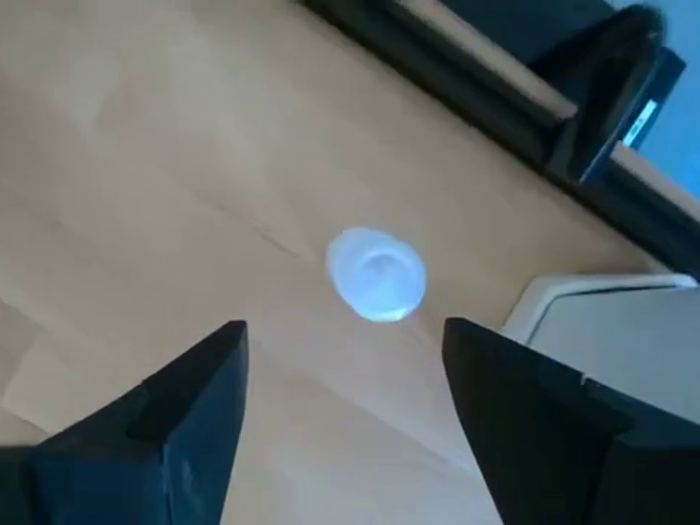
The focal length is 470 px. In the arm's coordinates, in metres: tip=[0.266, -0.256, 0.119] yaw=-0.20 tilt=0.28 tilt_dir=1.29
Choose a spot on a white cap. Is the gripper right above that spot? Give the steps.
White cap: pixel (376, 271)
Going straight down, the gripper lands at: (321, 273)
Error right in the picture: about 0.027 m
Error up in the picture: about 0.000 m
Picture right, in the arm's axes = (cos(yaw), sin(yaw)) = (cos(-0.20), sin(-0.20)) = (0.980, -0.199)
Picture up, in the arm's axes = (-sin(yaw), cos(yaw)) = (0.199, 0.980)
Move = error right * picture right + error up * picture up = 0.027 * (0.980, -0.199) + 0.000 * (0.199, 0.980) = (0.026, -0.005) m
Target = tip + move = (0.266, -0.256) + (0.026, -0.005) = (0.292, -0.261) m
Distance to move = sqrt(0.026^2 + (-0.005)^2) = 0.026 m
Lined up (within 0.02 m)? 0.026 >= 0.02, so no
